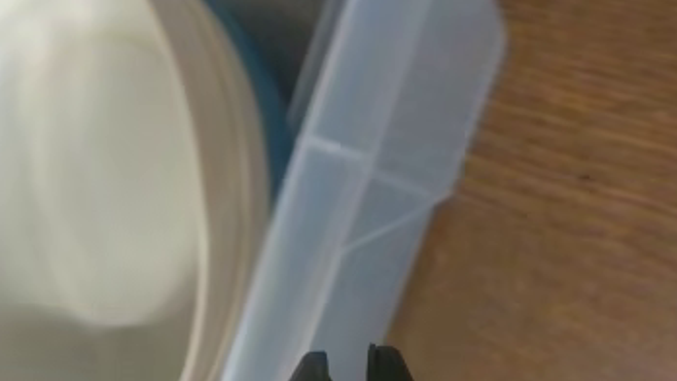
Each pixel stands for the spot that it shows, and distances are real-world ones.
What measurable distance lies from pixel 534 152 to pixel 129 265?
0.178 metres

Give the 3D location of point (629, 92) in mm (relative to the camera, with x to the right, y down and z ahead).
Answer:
(95, -32, 204)

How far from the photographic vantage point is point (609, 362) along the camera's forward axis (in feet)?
0.677

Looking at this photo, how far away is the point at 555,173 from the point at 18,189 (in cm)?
22.8

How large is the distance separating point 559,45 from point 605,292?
3.29 inches

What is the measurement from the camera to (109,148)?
0.278 m

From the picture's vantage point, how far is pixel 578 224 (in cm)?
21.0

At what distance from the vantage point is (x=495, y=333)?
0.222 m

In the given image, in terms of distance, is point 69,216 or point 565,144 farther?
point 69,216

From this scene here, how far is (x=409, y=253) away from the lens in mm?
232

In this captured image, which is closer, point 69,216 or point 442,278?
point 442,278

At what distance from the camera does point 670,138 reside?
0.199m

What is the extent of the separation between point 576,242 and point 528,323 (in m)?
0.032

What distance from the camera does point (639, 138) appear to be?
0.664 feet

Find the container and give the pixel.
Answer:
(399,61)

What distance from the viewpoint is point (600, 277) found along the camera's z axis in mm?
208

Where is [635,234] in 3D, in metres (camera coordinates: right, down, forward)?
(0.095, 0.014, 0.203)

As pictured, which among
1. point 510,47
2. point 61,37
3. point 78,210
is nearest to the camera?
point 510,47
